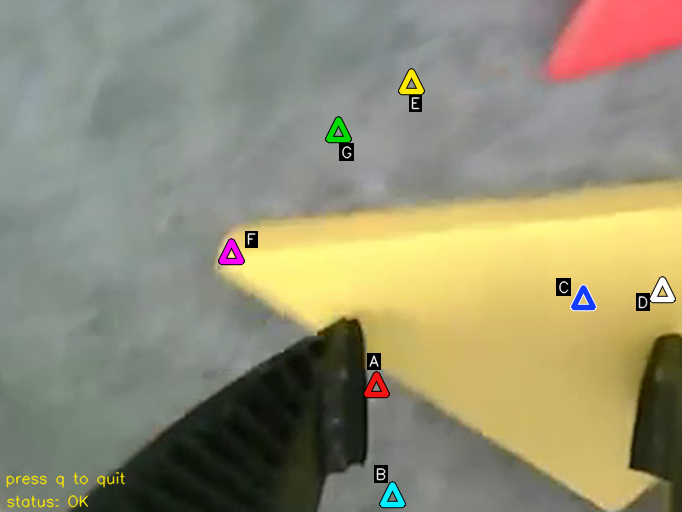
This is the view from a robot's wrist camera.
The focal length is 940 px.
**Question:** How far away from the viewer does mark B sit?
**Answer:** approx. 14.9 centimeters

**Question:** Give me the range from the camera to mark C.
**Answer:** approx. 12.4 centimeters

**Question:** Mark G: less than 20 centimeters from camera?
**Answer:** yes

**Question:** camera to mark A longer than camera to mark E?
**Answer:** yes

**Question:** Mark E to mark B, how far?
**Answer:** approx. 6.8 centimeters

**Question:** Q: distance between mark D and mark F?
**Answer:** approx. 5.7 centimeters

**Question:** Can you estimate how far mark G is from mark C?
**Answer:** approx. 4.0 centimeters

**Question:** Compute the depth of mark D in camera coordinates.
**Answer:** approx. 12.3 centimeters

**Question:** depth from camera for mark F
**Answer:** approx. 12.6 centimeters

